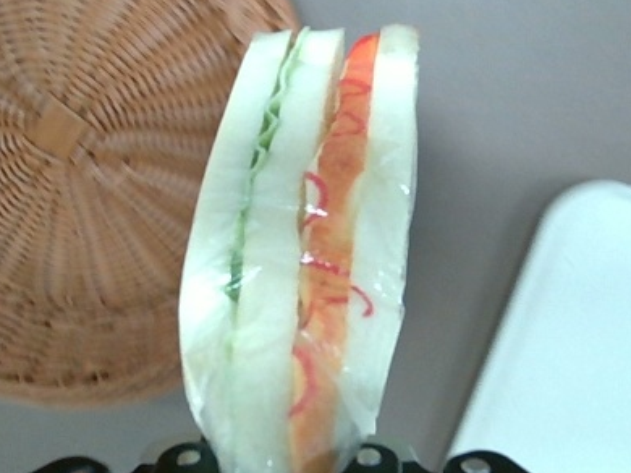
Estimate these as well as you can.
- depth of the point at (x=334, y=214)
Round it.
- Its depth is about 14cm.
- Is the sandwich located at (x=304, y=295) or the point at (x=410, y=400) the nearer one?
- The sandwich located at (x=304, y=295) is closer to the camera.
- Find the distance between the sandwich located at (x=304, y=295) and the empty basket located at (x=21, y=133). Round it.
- roughly 28cm
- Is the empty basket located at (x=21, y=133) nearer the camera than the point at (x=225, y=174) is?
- no
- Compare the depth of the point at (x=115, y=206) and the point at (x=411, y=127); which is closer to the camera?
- It looks like the point at (x=411, y=127) is nearer.
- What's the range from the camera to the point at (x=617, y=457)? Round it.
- It's 39cm away.
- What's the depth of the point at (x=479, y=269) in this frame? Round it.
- The depth is 36cm.
